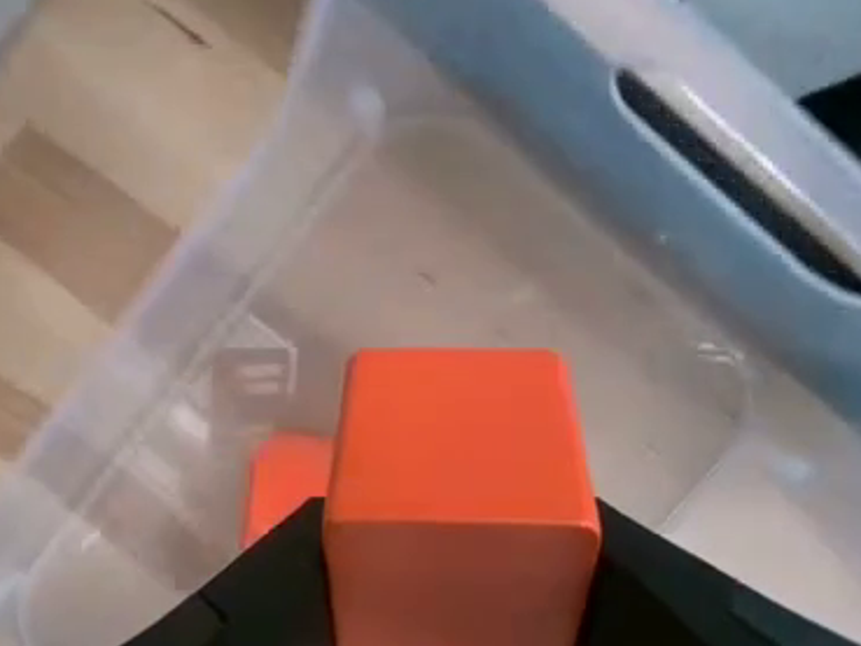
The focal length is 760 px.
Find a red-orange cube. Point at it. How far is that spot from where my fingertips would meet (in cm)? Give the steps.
Where the fingertips would meet: at (448, 526), depth: about 10.9 cm
Red-orange cube: at (463, 525), depth: about 8.2 cm
Ahead = object depth - fingertip depth = 8.2 - 10.9 = -2.7 cm
Right of the fingertips: about -0.1 cm
Down from the fingertips: about -0.5 cm
Total distance = sqrt(ahead^2 + right^2 + down^2) = sqrt((-2.7)^2 + (-0.1)^2 + (-0.5)^2) = 2.7 cm
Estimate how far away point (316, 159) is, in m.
0.180
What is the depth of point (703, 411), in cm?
19.0
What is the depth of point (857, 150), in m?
0.187
